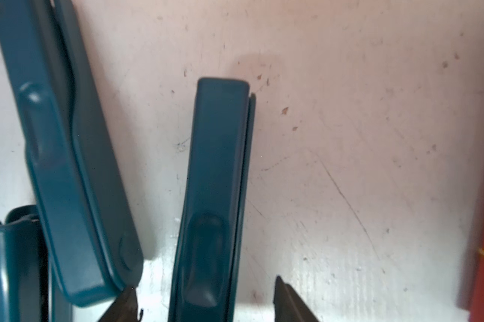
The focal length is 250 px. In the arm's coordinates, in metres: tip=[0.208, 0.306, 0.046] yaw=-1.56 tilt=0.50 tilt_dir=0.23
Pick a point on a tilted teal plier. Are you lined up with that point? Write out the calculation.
Tilted teal plier: at (64, 133)
Where the gripper would land: (216, 289)
Gap right in the picture ≈ -0.067 m
Gap up in the picture ≈ 0.060 m
Picture right, in the arm's axes = (cos(yaw), sin(yaw)) = (cos(-1.56), sin(-1.56)) = (0.011, -1.000)
Picture up, in the arm's axes = (-sin(yaw), cos(yaw)) = (1.000, 0.011)
Move = gap right · picture right + gap up · picture up = -0.067 · (0.011, -1.000) + 0.060 · (1.000, 0.011) = (0.059, 0.068) m
Target = tip + move = (0.208, 0.306) + (0.059, 0.068) = (0.267, 0.374) m
Length of the move = √(0.059² + 0.068²) = 0.090 m
Lined up (within 0.02 m)? 0.090 ≥ 0.02, so no
